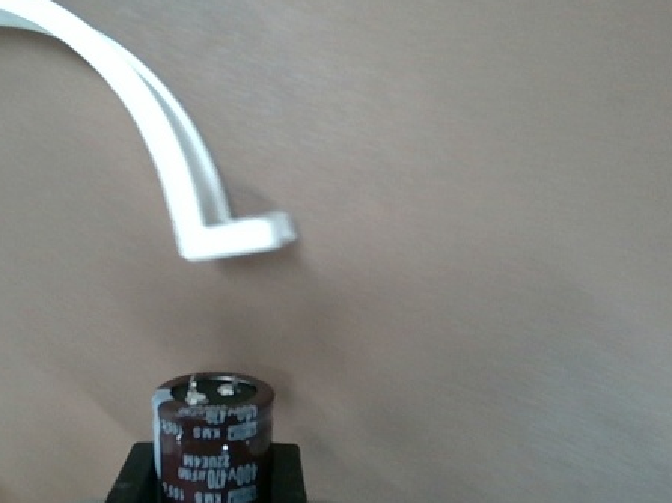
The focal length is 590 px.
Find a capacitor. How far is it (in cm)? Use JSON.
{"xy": [214, 479], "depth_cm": 13.4}
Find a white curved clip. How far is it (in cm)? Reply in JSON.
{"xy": [109, 76], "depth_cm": 15.1}
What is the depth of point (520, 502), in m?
0.171
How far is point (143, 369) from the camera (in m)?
0.184
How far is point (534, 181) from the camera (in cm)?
15.9
